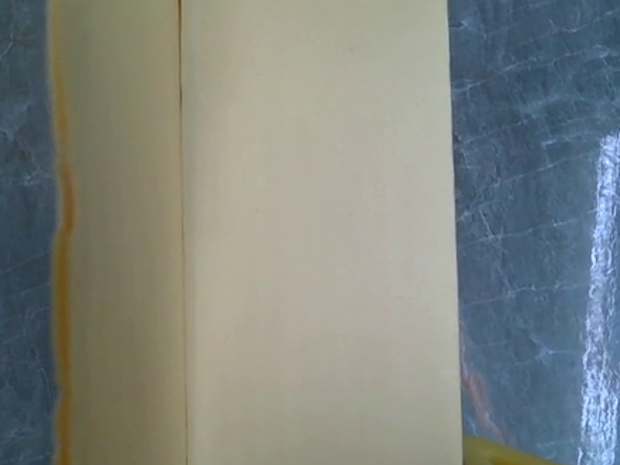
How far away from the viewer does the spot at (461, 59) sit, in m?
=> 0.187 m.
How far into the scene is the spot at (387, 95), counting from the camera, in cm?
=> 7.7 cm.
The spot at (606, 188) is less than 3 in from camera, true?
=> No.
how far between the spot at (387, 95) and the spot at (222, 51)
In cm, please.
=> 2.3 cm.
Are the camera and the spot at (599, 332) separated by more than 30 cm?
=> No.
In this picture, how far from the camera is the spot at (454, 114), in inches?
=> 7.3 in.
